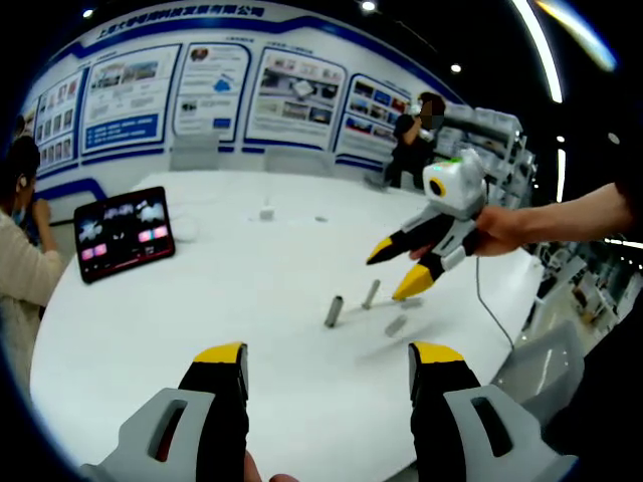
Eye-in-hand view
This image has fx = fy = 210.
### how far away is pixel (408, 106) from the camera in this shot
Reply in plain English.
Somewhere near 2.27 m.

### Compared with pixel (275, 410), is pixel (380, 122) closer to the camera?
No.

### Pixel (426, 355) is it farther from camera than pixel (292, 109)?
No.

